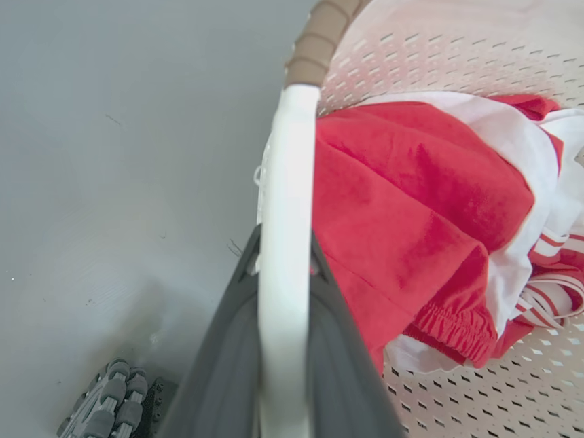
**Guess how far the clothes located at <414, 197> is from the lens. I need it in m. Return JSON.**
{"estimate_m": 0.172}

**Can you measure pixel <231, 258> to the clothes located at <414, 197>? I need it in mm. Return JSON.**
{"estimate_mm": 263}

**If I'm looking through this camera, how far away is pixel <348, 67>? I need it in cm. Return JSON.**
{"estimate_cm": 15.5}

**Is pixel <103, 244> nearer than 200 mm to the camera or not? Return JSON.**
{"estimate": false}

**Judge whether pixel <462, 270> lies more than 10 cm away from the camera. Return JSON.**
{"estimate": true}

